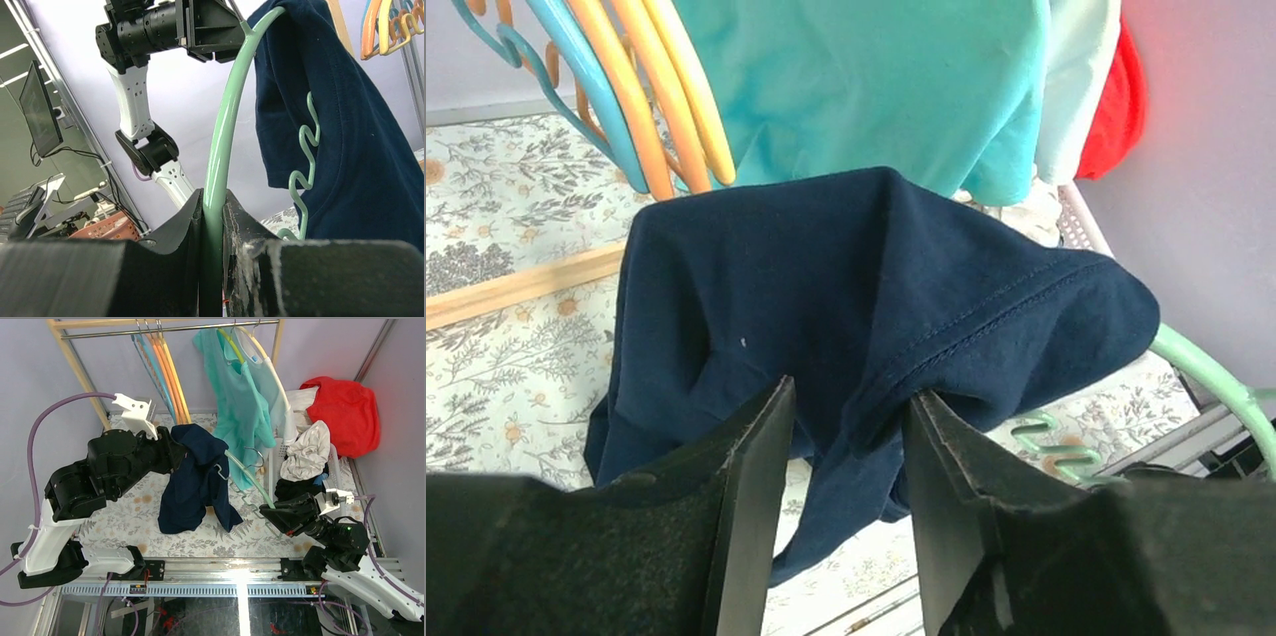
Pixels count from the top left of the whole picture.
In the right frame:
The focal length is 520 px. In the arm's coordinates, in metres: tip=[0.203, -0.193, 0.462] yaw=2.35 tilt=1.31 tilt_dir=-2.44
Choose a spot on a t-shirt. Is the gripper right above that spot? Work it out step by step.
T-shirt: at (823, 278)
Spot straight below the gripper: (841, 389)
Gap right in the picture ≈ -0.006 m
Gap up in the picture ≈ 0.038 m
Picture right, in the arm's axes = (cos(yaw), sin(yaw)) = (cos(2.35), sin(2.35)) = (-0.703, 0.711)
Picture up, in the arm's axes = (-sin(yaw), cos(yaw)) = (-0.711, -0.703)
Move = gap right * picture right + gap up * picture up = -0.006 * (-0.703, 0.711) + 0.038 * (-0.711, -0.703) = (-0.023, -0.031) m
Goal = tip + move = (0.203, -0.193) + (-0.023, -0.031) = (0.180, -0.224) m
Distance to move = sqrt((-0.023)^2 + (-0.031)^2) = 0.039 m
Lined up (within 0.02 m)? 0.039 >= 0.02, so no
